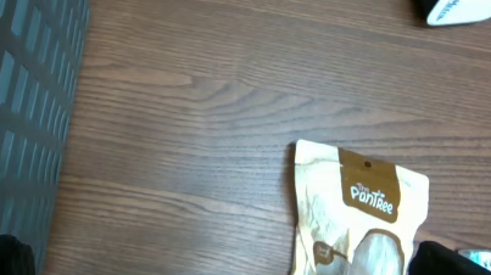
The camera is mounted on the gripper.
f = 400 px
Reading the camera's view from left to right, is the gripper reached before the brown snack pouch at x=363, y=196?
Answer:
yes
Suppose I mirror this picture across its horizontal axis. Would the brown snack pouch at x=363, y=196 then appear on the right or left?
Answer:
right
